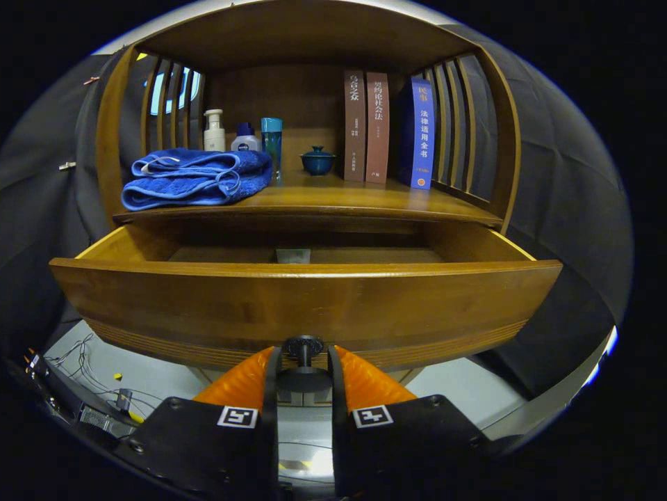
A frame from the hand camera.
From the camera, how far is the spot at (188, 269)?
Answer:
Roughly 11.3 cm from the viewpoint.
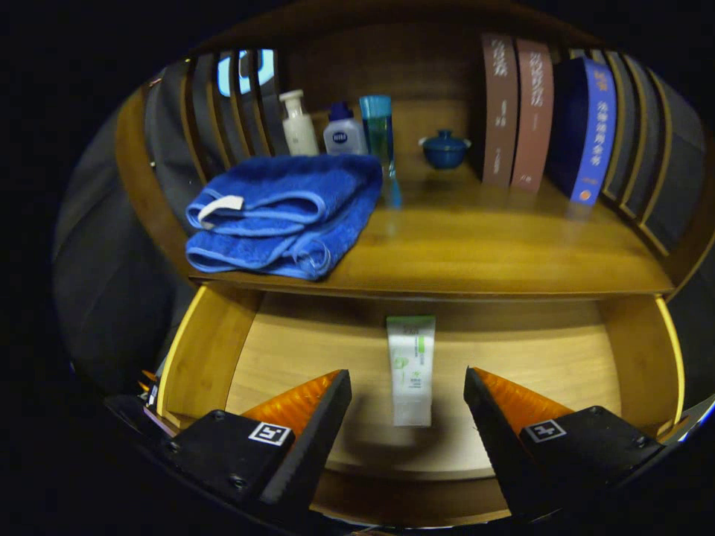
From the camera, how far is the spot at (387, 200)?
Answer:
Roughly 26.5 cm from the viewpoint.
